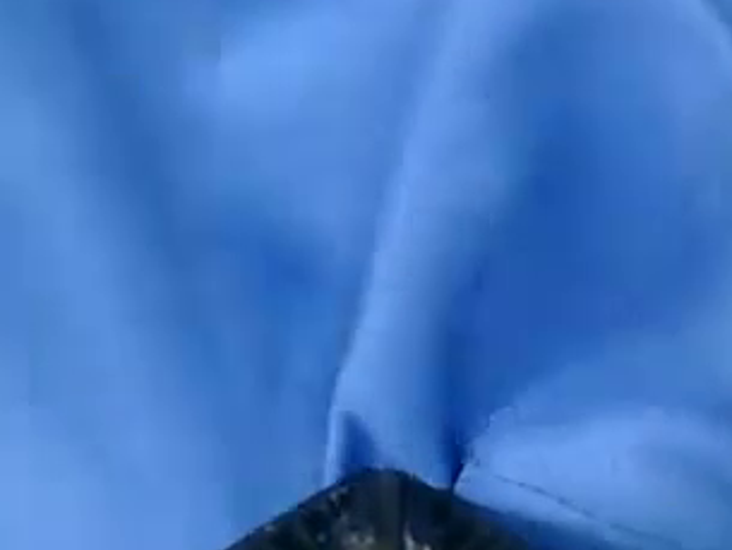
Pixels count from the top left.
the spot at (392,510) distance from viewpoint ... 0.121 m
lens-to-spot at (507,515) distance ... 0.121 m
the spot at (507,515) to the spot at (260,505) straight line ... 0.033 m
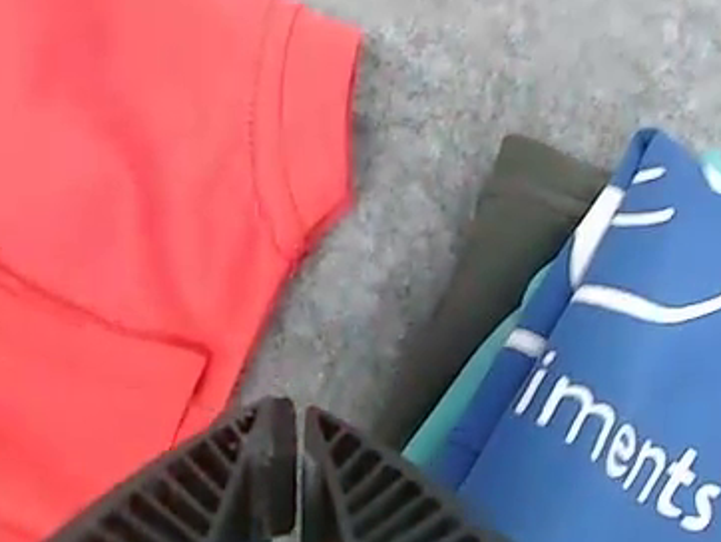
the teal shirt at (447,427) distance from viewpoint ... 0.236 m
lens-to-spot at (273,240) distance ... 0.224 m
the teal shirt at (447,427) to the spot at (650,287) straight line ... 0.063 m
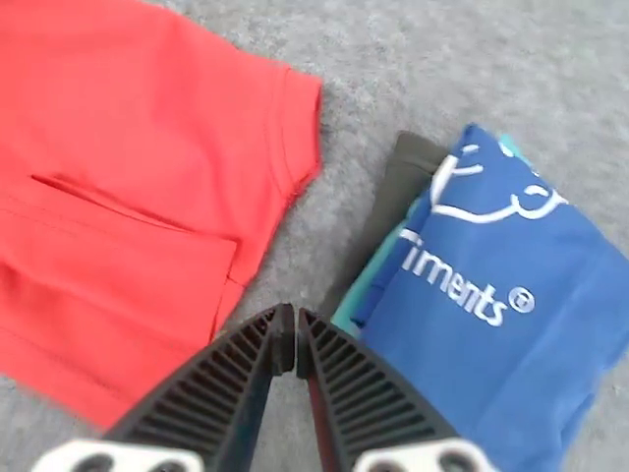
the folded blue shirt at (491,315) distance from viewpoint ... 0.225 m
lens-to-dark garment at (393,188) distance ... 0.264 m
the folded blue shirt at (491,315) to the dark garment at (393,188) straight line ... 0.090 m
